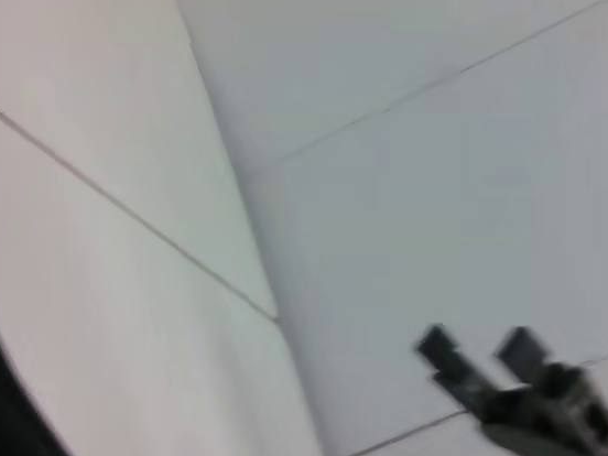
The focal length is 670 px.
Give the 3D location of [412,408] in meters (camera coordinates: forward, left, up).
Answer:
(0.723, -0.117, -0.195)

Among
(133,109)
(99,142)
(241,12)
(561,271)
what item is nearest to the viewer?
(99,142)

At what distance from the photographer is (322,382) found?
29.97 inches

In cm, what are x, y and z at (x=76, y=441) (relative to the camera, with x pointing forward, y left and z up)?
(29.6, 9.9, -9.3)

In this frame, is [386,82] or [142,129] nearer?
[142,129]

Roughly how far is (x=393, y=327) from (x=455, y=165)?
8.17 inches

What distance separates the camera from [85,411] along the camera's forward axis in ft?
1.02

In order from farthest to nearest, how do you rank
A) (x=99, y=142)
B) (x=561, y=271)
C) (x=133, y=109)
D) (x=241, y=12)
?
(x=241, y=12), (x=561, y=271), (x=133, y=109), (x=99, y=142)

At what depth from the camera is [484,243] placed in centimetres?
75.8

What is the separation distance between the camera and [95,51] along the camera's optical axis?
54.4 cm

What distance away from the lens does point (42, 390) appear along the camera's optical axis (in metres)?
0.29

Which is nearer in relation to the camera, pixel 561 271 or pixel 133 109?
pixel 133 109

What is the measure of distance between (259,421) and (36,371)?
0.27 m

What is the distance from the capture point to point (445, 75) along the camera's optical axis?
84.3 cm

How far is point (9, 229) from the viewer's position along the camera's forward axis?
0.32m

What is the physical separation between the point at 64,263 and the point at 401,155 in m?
0.54

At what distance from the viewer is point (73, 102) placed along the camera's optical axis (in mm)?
457

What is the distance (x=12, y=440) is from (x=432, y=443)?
1.765 ft

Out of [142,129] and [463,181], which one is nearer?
[142,129]

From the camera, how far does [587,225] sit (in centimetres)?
72.9

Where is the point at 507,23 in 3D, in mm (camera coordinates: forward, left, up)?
(838, -251, 253)

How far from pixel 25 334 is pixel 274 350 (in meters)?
0.39

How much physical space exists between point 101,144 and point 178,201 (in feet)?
0.39
